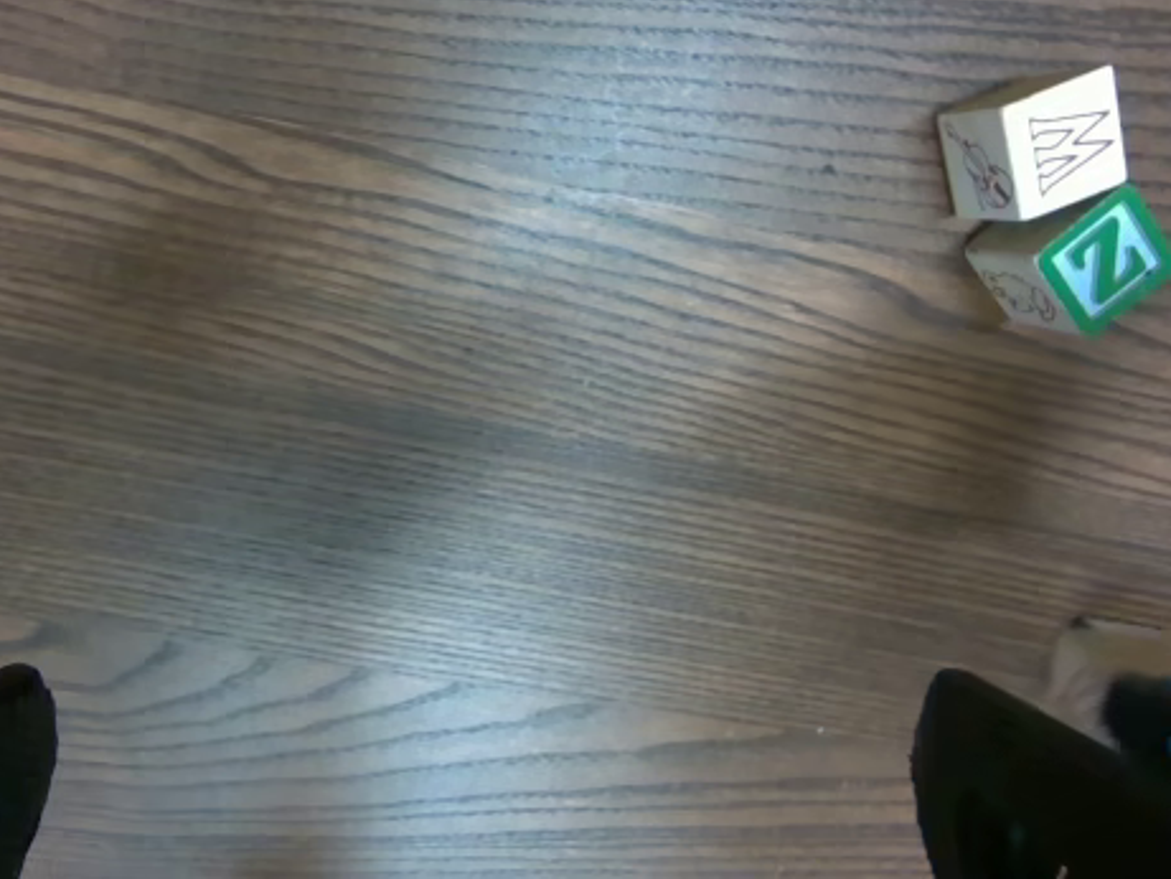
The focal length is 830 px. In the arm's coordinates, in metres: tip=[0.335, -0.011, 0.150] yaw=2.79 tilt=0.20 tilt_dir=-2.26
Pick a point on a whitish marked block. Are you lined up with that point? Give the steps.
Whitish marked block: pixel (1032, 140)
Spot straight below the gripper: (434, 396)
Offset right in the image ≈ 0.151 m
Offset up in the image ≈ 0.074 m
Image right, in the arm's axes = (cos(yaw), sin(yaw)) = (cos(2.79), sin(2.79)) = (-0.939, 0.344)
Image up, in the arm's axes = (-sin(yaw), cos(yaw)) = (-0.344, -0.939)
Move = offset right × image right + offset up × image up = 0.151 × (-0.939, 0.344) + 0.074 × (-0.344, -0.939) = (-0.167, -0.018) m
Goal = tip + move = (0.335, -0.011) + (-0.167, -0.018) = (0.168, -0.029) m
Distance to move = √((-0.167)² + (-0.018)²) = 0.168 m
Lined up (within 0.02 m)? 0.168 ≥ 0.02, so no
